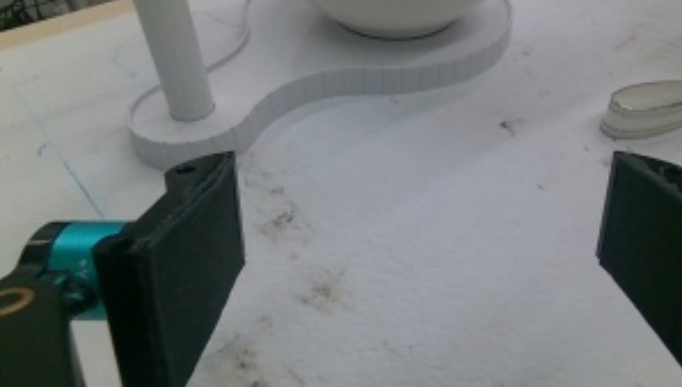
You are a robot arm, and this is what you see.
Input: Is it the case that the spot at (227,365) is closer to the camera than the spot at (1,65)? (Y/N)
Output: Y
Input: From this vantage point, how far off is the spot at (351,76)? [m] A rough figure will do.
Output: 0.26
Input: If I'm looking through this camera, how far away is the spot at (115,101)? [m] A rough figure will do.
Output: 0.27
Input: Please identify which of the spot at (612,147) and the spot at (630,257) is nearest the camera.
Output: spot at (630,257)
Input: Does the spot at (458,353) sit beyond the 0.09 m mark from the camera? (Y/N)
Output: Y
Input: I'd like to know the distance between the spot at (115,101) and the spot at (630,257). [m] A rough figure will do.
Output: 0.25
